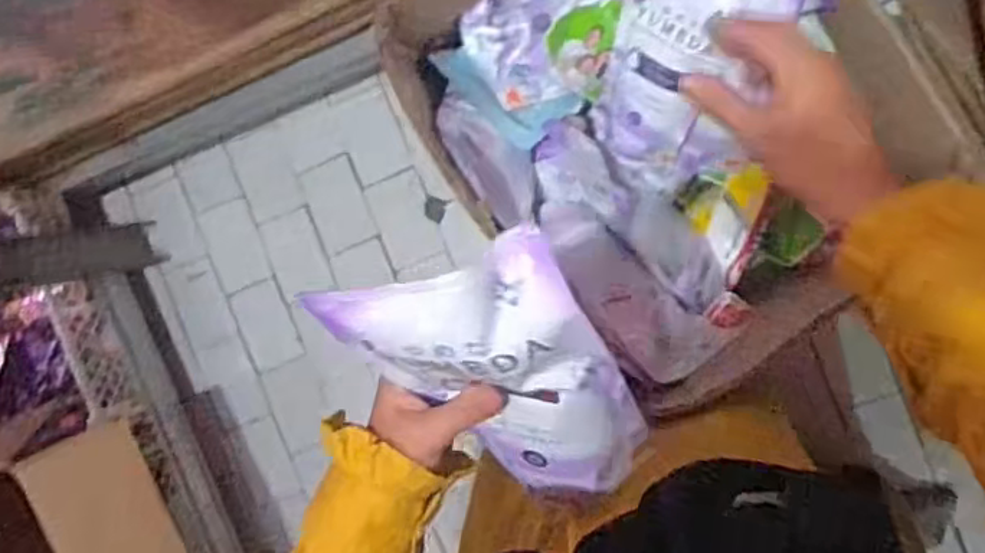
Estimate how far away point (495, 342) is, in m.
0.429
